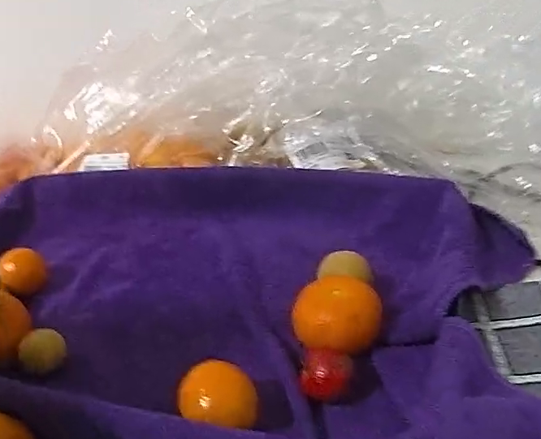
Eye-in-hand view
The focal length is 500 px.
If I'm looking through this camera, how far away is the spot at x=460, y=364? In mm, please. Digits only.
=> 169
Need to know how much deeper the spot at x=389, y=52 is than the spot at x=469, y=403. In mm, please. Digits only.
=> 217
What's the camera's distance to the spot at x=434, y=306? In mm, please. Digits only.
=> 207
